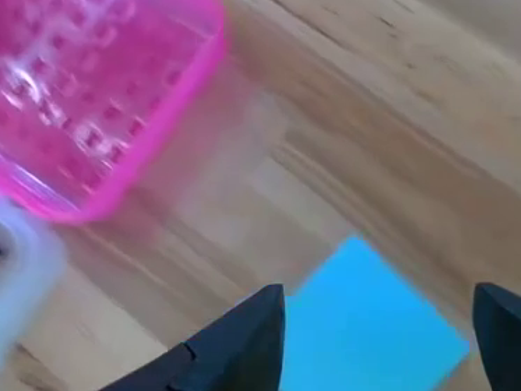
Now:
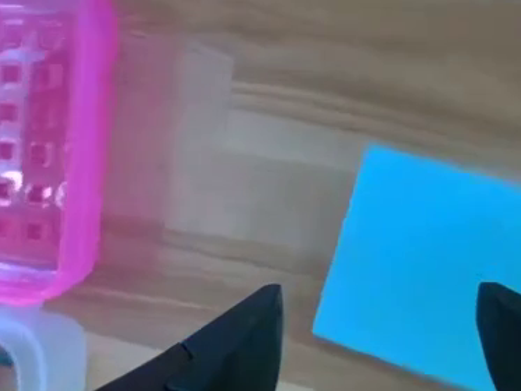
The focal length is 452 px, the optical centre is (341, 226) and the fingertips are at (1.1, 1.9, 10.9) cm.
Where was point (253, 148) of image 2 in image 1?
[269, 193]
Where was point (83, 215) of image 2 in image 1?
[121, 179]
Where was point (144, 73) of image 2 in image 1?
[222, 99]
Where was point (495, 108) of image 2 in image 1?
[450, 252]
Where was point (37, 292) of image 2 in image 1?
[52, 213]
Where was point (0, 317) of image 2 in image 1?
[18, 217]
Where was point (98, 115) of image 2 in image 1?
[176, 114]
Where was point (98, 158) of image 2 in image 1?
[157, 143]
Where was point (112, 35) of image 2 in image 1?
[217, 61]
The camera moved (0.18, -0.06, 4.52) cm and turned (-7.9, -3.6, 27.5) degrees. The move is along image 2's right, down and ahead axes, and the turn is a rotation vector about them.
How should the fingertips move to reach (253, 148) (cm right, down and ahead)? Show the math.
In image 1: (269, 193)
Lens distortion: small
With the camera's turn undone = (269, 193) rotated by (7.9, 3.6, -27.5) degrees = (274, 163)
Shift in x = 274 - 253 = 21 px
Pixels from centre = 274 - 341 = -67 px
Depth = (focal length * move right - pixels from centre * move ahead) / shift = (452 * 0.18 - (-67) * 4.52) / 21 = (81.36 - (-302.84)) / 21 = 384.2 / 21 = 18.3 cm
Right of the camera = (x - centre x) * depth / focal length = (253 - 341) * 18.3 / 452 = -3.6 cm
Down from the camera = (y - centre y) * depth / focal length = (148 - 226) * 18.3 / 452 = -3.2 cm
From the fingertips = (right, down, depth) - fingertips = (-3.6, -3.2, 18.3) - (1.1, 1.9, 10.9) = (-4.7, -5.1, 7.4) cm
Between the fingers? no
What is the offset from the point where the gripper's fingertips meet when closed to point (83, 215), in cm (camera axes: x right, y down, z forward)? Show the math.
In image 1: (121, 179)
Lens distortion: small
With the camera's turn undone = (121, 179) rotated by (7.9, 3.6, -27.5) degrees = (141, 219)
Shift in x = 141 - 83 = 58 px
Pixels from centre = 141 - 341 = -200 px
Depth = (focal length * move right - pixels from centre * move ahead) / shift = (452 * 0.18 - (-200) * 4.52) / 58 = (81.36 - (-904)) / 58 = 985.36 / 58 = 17.0 cm
Right of the camera = (x - centre x) * depth / focal length = (83 - 341) * 17.0 / 452 = -9.7 cm
Down from the camera = (y - centre y) * depth / focal length = (215 - 226) * 17.0 / 452 = -0.4 cm
From the fingertips = (right, down, depth) - fingertips = (-9.7, -0.4, 17.0) - (1.1, 1.9, 10.9) = (-10.8, -2.3, 6.1) cm
Between the fingers? no
